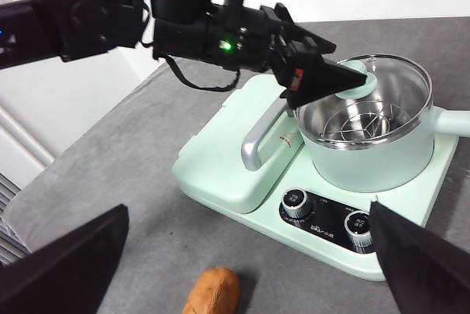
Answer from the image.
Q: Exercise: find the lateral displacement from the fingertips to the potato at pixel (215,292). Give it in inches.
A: left 1.5
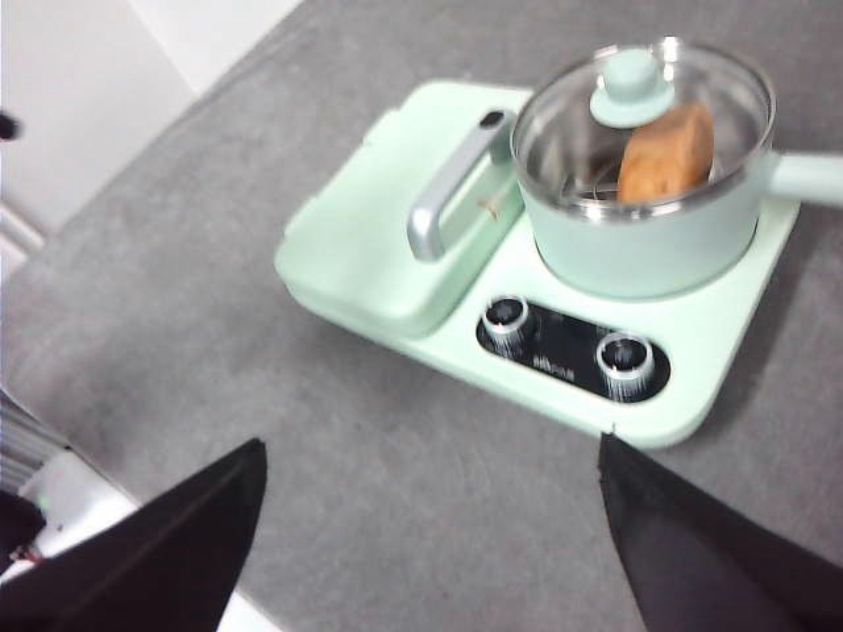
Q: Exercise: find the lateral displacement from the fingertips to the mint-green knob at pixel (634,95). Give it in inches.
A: right 4.7
